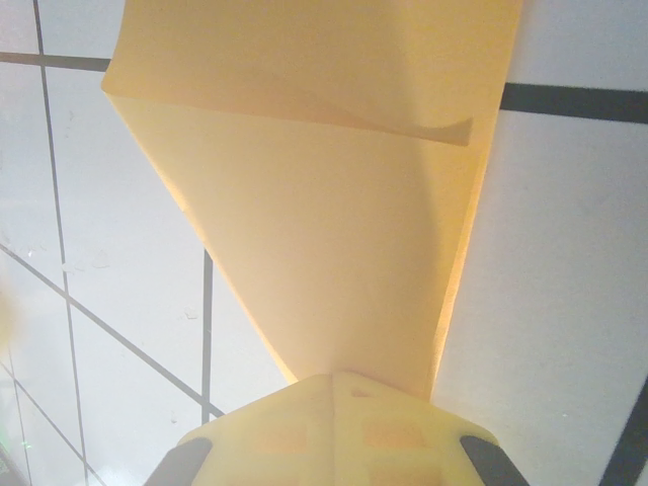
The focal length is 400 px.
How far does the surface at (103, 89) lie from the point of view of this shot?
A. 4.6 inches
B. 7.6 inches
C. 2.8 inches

A

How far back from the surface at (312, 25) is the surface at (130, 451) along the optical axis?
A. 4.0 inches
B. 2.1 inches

A

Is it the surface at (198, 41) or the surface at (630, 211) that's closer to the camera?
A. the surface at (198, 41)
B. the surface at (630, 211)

B

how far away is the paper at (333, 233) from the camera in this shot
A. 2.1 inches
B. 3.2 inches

B

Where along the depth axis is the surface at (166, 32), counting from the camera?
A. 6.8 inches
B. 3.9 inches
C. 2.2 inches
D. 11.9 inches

B

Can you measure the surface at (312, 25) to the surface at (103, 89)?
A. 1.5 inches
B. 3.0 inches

B

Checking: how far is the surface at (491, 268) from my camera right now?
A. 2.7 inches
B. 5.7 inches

A

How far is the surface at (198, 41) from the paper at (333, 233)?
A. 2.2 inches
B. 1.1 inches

A

